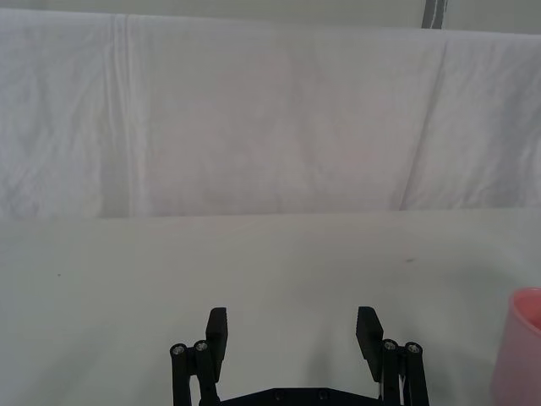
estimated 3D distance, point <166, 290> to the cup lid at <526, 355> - 34.4 cm
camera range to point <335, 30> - 49.9 cm
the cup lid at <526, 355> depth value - 23.6 cm
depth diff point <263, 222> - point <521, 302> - 29.3 cm
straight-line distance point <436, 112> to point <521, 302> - 40.7 cm
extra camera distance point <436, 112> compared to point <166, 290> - 18.3 cm
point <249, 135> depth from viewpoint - 55.7 cm
